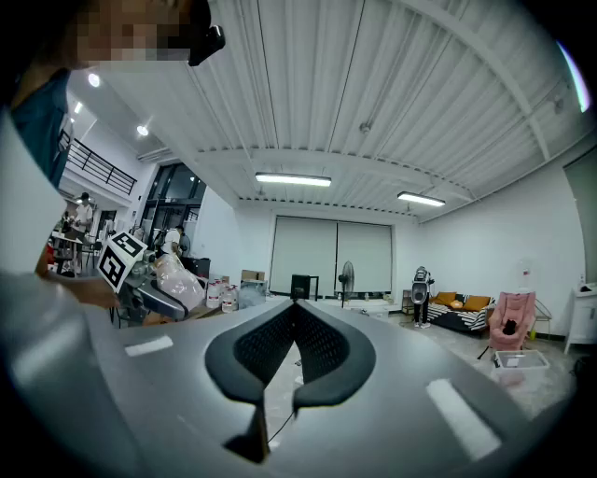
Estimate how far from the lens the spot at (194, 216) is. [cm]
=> 437.6 cm.
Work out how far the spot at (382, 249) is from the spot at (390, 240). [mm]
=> 413 mm.
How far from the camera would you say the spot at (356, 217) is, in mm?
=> 3824 mm.
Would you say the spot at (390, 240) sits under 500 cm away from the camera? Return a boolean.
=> True
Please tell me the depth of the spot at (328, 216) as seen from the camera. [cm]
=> 385.1 cm.
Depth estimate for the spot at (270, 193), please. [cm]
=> 343.1 cm.
